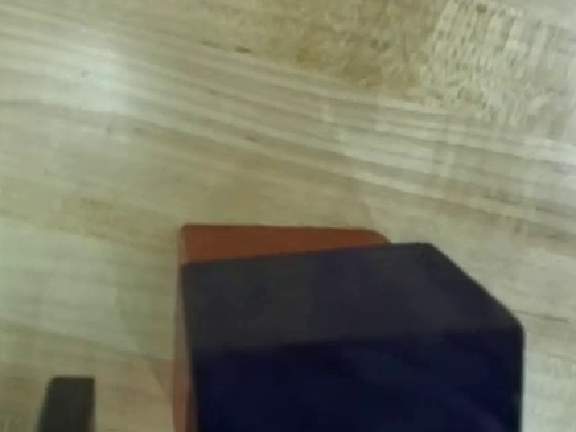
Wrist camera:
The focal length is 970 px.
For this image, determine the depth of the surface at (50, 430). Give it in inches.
About 5.1 in
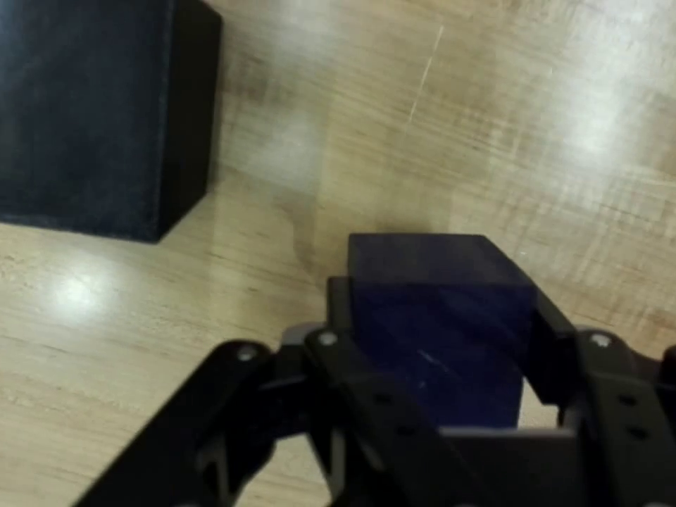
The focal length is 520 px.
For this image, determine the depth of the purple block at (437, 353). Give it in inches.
About 5.5 in
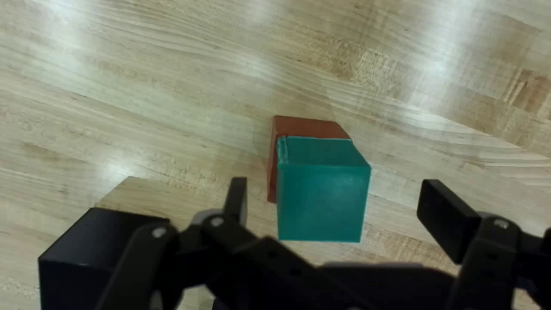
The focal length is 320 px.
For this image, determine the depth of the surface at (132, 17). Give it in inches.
About 8.6 in
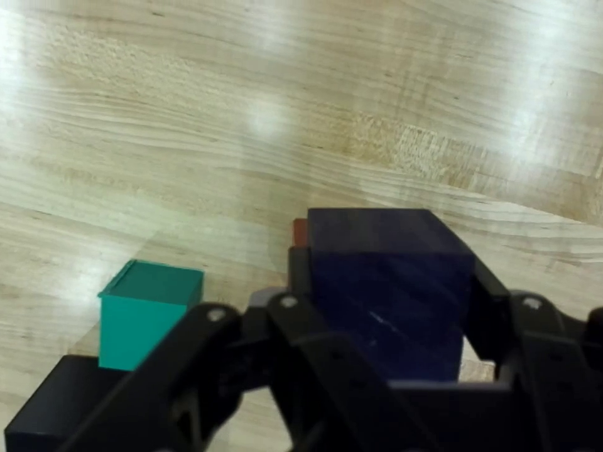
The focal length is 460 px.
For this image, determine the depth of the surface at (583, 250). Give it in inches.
About 10.9 in
